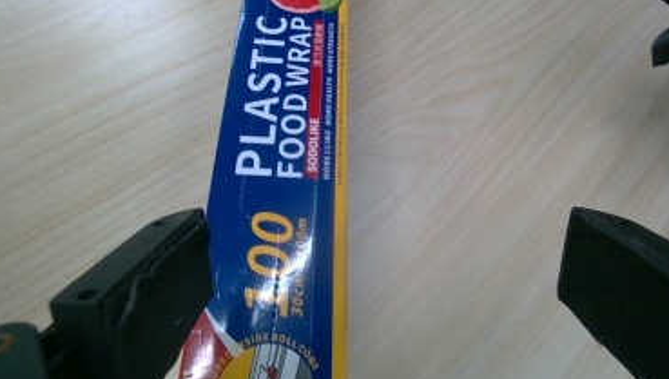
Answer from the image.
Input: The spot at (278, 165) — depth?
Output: 15.1 centimetres.
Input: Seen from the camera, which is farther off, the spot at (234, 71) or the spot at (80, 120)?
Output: The spot at (80, 120).
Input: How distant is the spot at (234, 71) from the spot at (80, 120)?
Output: 9.8 centimetres.
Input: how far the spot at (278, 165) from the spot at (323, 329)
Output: 6.2 centimetres.
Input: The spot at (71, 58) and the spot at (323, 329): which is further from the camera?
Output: The spot at (71, 58).
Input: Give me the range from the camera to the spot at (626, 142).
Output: 25.3 centimetres.
